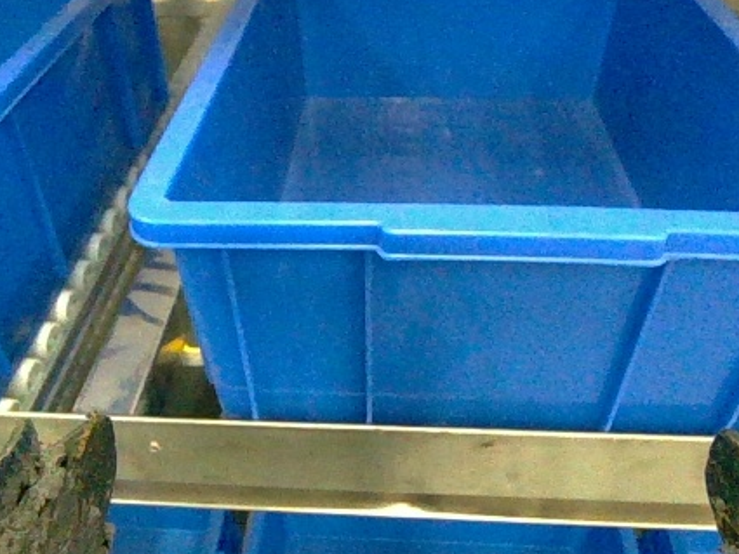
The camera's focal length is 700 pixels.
1. Distance, the empty box at (494, 233) to the point at (692, 402), in cm? Round it.
18 centimetres.
2. distance from camera to the empty box at (494, 233), in cm? Round it.
29 centimetres.
3. Can you estimate how far the point at (451, 410) is from the point at (479, 440), in cm? Round it.
3 centimetres.
4. How far would I have to move to get from the point at (586, 483) to the point at (517, 120) in a straight line, in cm? Round it.
47 centimetres.
5. Where along the depth axis is the point at (517, 120), counting from the camera, in cm? Round it.
75 centimetres.
6. is the point at (586, 483) further away than 20 centimetres from cam
(Y/N)
Y.
7. In this picture, how far from the camera is the point at (724, 388), in cm? Round it.
37 centimetres.
